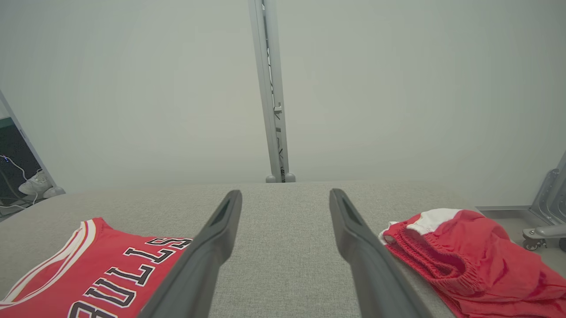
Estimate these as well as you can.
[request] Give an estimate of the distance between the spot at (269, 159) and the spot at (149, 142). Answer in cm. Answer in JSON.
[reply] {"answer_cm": 45.2}
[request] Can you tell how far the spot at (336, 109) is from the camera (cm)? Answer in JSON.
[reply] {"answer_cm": 70.5}
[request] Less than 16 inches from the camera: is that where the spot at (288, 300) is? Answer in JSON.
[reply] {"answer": true}
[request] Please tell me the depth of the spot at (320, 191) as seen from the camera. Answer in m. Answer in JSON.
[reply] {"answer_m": 0.463}
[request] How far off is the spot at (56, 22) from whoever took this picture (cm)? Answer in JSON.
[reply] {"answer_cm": 65.0}
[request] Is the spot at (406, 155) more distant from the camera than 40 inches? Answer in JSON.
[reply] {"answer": false}
